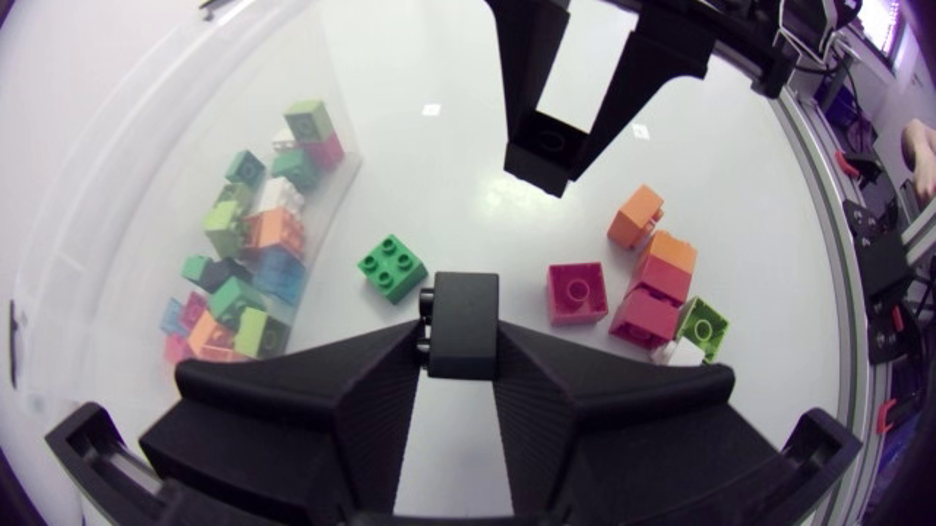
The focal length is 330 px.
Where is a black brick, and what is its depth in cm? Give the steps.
Position in the image: (464, 322)
Opposite edges: (461, 379), (465, 271)
Span in pixels = sqrt((465 - 461)^2 + (379 - 271)^2) = 108 px
True span: about 3.4 cm
Distance from the camera = focal length * true span / span in pixels = 330 * 3.4 / 108 = 10.4 cm
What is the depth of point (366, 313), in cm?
21.1
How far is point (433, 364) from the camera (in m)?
0.093
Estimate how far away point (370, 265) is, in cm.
20.1
